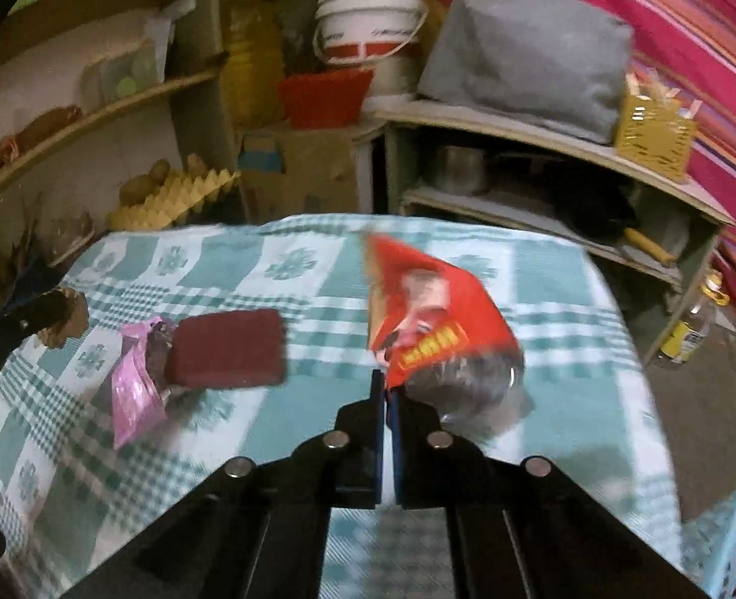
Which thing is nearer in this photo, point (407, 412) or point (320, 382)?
point (407, 412)

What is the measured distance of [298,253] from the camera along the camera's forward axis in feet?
0.97

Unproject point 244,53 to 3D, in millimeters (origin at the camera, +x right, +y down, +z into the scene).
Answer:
(-330, -627, 582)

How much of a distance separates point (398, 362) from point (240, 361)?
12.8 cm

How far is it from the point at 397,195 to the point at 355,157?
18.9 centimetres

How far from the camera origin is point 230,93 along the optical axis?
22.14 inches

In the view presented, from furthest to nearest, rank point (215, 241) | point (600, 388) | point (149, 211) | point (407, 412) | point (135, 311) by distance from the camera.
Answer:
point (149, 211) → point (215, 241) → point (135, 311) → point (600, 388) → point (407, 412)

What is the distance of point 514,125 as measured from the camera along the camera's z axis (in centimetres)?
49.5

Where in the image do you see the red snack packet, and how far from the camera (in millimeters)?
(430,313), 127 millimeters

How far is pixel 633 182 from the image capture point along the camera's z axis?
515mm

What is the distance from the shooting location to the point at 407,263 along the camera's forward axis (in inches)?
5.66

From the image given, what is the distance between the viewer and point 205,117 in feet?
1.99

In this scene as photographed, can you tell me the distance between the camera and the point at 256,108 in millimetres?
688

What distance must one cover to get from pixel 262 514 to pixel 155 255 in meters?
0.37

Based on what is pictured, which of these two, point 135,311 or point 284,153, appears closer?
point 135,311

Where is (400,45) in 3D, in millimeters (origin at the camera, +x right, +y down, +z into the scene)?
(71, -641, 604)

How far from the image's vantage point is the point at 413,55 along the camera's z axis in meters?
0.65

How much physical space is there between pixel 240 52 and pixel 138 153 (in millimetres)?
380
